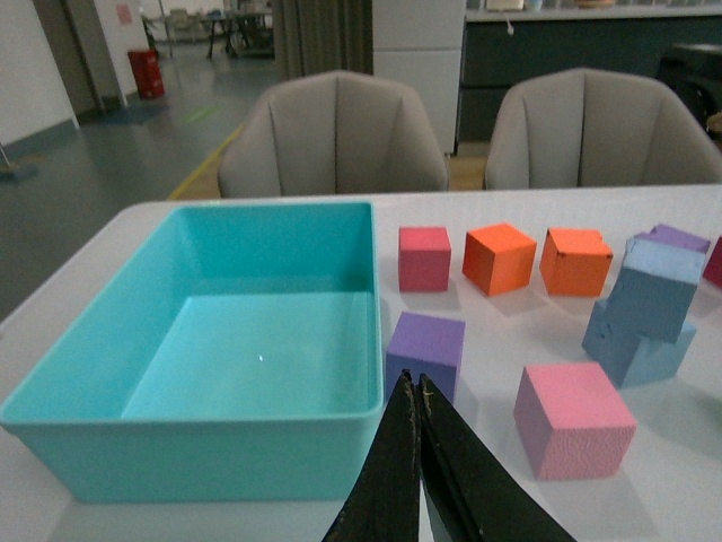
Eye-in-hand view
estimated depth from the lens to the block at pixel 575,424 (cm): 30
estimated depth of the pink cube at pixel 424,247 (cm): 52
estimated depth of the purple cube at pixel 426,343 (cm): 37
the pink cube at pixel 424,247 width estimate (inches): 2
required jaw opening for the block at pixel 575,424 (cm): 9
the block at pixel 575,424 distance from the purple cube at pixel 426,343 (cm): 12
